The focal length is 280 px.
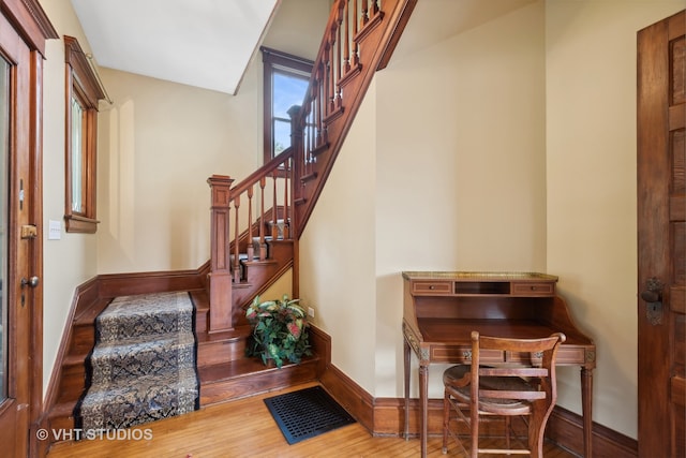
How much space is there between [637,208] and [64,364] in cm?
354

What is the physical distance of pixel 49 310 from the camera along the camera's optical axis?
1.72m

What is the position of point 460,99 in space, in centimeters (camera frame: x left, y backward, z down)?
(-77, -188, -85)

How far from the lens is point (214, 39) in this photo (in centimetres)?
263

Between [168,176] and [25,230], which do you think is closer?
[25,230]

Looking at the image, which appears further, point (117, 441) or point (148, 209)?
point (148, 209)

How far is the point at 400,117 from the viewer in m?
1.85

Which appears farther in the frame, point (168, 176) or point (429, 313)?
point (168, 176)

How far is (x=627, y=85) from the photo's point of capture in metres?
1.50

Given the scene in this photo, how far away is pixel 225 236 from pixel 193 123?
5.74 ft

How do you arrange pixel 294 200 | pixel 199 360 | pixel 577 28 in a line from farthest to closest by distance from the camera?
pixel 294 200, pixel 199 360, pixel 577 28

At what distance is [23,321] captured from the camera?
140 cm

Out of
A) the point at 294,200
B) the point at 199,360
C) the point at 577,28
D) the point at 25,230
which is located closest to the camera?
the point at 25,230

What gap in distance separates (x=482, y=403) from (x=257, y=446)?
1.30m

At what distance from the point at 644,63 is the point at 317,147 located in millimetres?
2043

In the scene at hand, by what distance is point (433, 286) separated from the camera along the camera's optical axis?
5.37 ft

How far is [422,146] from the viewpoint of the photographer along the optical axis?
73.4 inches

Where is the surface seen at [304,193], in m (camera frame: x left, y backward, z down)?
(0.38, -2.84, -0.35)

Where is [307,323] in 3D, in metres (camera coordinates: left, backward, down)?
(0.33, -2.65, 0.88)

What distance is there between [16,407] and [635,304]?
3.07m

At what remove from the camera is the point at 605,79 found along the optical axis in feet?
5.22

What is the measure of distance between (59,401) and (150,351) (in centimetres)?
52

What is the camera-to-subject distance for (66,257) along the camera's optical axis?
6.74 ft
